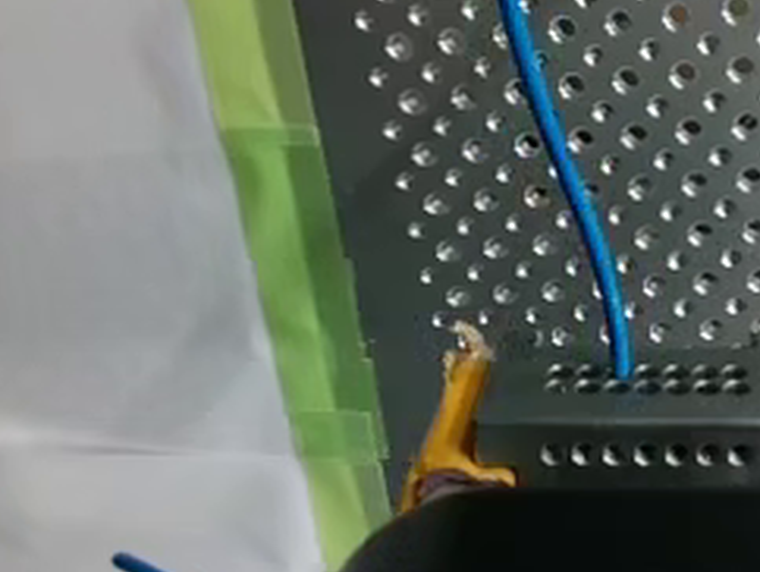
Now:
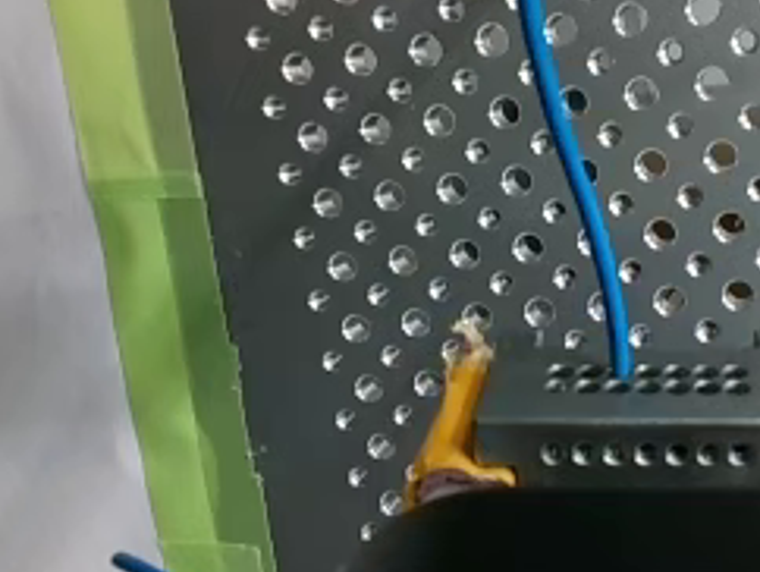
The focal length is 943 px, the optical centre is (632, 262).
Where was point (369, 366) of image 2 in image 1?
[459, 279]
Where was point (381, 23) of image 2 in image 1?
[470, 13]
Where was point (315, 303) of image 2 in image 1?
[414, 231]
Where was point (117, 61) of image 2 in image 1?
[245, 34]
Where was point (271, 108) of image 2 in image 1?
[376, 77]
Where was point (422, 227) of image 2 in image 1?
[502, 176]
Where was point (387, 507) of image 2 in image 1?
hidden
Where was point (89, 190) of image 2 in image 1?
[221, 136]
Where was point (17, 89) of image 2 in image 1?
[155, 52]
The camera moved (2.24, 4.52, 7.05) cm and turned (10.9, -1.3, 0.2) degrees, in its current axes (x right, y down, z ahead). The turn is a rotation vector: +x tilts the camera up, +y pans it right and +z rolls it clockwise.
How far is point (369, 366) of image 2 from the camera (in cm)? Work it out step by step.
Match in image 1: (459, 279)
Lens distortion: small
With the camera's turn undone = (459, 279) rotated by (-10.9, 1.3, -0.2) degrees = (478, 461)
Parallax in x = 478 - 369 = 109 px
Pixels from centre = 478 - 632 = -154 px
Depth = (focal length · move right - pixels from centre · move ahead) / parallax = (943 · 2.24 - (-154) · 7.05) / 109 = (2112.32 - (-1085.7)) / 109 = 3198.02 / 109 = 29.3 cm
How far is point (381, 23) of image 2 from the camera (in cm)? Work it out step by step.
Match in image 1: (470, 13)
Lens distortion: small
With the camera's turn undone = (470, 13) rotated by (-10.9, 1.3, -0.2) degrees = (496, 199)
Parallax in y = 199 - 23 = 176 px
Pixels from centre = 199 - 262 = -63 px
Depth = (focal length · move down - pixels from centre · move ahead) / parallax = (943 · 4.52 - (-63) · 7.05) / 176 = (4262.36 - (-444.15)) / 176 = 4706.51 / 176 = 26.7 cm
